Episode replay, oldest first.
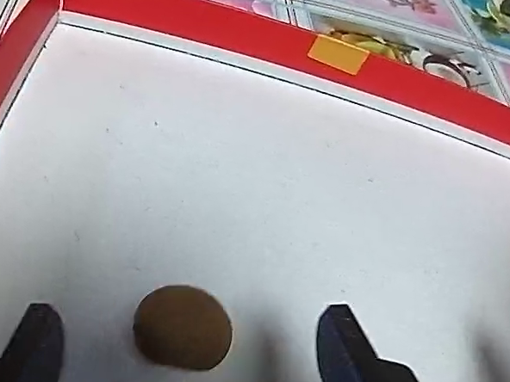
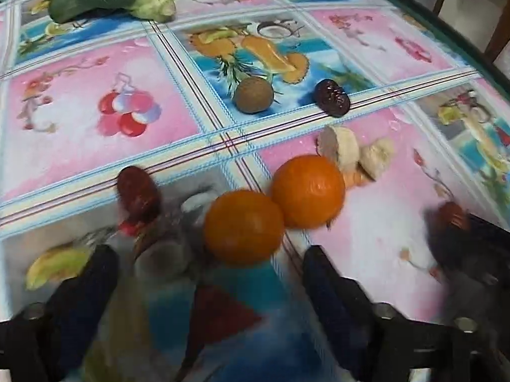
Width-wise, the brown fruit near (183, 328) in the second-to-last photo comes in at 28 millimeters.
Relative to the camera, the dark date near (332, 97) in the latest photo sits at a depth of 167 millimeters.
